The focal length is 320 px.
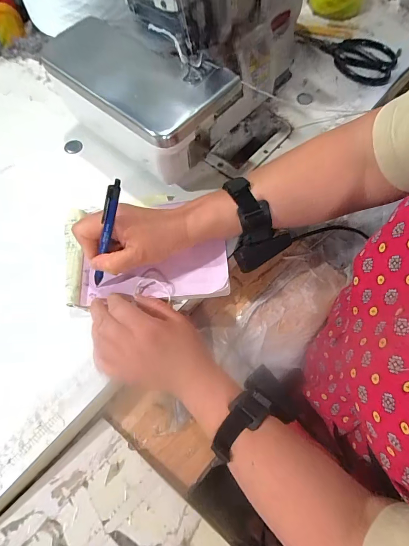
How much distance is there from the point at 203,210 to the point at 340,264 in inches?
8.62

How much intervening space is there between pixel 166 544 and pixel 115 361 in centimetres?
19.2

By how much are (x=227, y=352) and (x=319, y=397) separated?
0.403ft

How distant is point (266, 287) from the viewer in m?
0.443

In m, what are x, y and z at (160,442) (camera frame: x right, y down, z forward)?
(-0.046, 0.200, 0.367)

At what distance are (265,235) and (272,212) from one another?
0.106ft

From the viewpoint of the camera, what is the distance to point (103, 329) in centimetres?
35.4

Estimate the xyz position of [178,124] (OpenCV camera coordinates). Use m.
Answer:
(-0.022, -0.156, 0.373)

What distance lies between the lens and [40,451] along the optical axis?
339 mm

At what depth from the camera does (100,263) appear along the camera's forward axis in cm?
36.9

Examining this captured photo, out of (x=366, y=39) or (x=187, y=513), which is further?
(x=366, y=39)

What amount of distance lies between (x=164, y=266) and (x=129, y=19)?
12.49 inches

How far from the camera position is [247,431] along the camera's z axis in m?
0.302

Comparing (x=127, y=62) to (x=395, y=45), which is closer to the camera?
(x=127, y=62)

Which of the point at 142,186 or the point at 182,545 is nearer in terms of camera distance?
the point at 182,545

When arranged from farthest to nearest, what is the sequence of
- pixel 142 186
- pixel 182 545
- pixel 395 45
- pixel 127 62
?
pixel 395 45
pixel 142 186
pixel 127 62
pixel 182 545

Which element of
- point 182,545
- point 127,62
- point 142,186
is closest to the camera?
point 182,545

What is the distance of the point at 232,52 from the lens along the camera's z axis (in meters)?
0.427

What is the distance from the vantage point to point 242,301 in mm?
439

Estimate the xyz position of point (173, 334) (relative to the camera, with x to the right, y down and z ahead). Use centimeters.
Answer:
(-2.8, 7.1, 35.2)

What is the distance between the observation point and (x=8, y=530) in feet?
1.076

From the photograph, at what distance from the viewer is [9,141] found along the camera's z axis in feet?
1.696

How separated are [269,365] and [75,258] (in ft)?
0.890
